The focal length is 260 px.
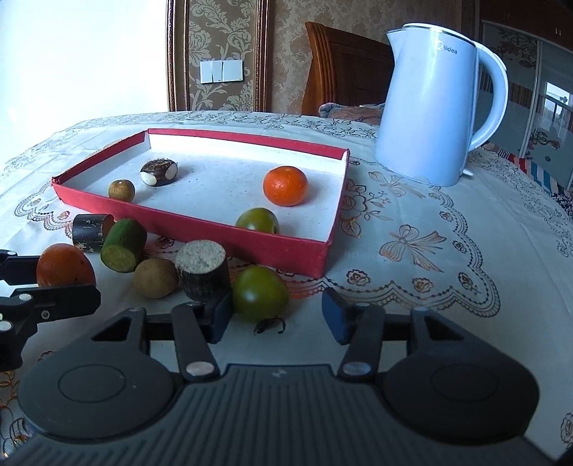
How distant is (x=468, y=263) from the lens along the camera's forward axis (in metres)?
0.200

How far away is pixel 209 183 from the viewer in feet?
0.966

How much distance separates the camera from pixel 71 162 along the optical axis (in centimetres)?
36.3

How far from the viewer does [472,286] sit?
0.176m

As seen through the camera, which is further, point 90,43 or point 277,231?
point 90,43

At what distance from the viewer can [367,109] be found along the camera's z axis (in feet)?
3.671

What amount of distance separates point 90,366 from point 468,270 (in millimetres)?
260

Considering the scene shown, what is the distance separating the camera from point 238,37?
849mm

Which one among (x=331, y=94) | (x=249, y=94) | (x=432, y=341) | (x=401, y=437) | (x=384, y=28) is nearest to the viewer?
(x=401, y=437)

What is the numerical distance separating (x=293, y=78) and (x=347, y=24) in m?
0.485

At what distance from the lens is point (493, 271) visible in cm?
19.0

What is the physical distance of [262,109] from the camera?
1082mm

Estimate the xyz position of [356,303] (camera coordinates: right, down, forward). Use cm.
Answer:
(5.2, 5.1, 16.7)

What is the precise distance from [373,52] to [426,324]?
157.2 centimetres

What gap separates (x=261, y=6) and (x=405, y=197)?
1.021 meters

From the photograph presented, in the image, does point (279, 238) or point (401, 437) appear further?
point (279, 238)

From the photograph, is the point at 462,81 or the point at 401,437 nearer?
the point at 401,437

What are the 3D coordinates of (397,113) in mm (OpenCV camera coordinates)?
(172, -163, 333)

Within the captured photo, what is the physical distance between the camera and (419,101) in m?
0.300

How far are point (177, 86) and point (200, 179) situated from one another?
751 millimetres

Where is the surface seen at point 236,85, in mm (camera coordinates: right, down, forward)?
(-167, -567, 962)

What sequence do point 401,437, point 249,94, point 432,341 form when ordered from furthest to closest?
point 249,94 → point 432,341 → point 401,437

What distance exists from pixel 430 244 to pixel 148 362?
0.241m
